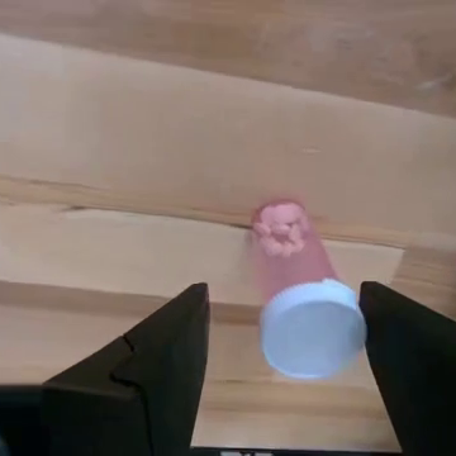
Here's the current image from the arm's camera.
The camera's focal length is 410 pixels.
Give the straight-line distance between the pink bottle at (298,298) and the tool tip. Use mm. Around 12 mm, I'd say.
